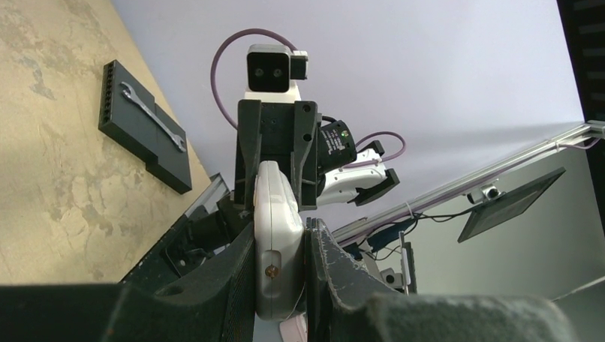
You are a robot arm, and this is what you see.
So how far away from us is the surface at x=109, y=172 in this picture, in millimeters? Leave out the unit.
456

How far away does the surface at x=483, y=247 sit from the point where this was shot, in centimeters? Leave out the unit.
257.7

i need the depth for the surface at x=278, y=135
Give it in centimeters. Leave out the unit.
30.2

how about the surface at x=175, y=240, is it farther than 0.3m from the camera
yes

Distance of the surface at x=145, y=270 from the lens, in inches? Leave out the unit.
17.0

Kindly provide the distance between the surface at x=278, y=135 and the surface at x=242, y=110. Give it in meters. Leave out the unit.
0.039

